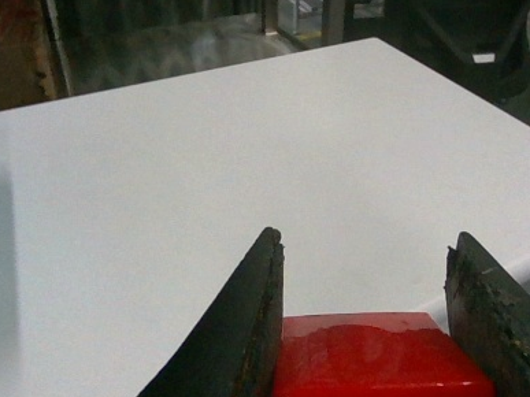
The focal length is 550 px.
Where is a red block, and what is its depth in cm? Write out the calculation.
Position in the image: (382, 385)
Endpoints: (275, 379), (489, 379)
Size in the image = 489 - 275 = 214 px
Physical size ~ 3.1 cm
Depth = focal length * physical size / size in the image = 550 * 3.1 / 214 = 8.0 cm
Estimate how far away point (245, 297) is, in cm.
7.7
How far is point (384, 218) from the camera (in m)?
0.53
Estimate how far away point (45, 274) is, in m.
0.45
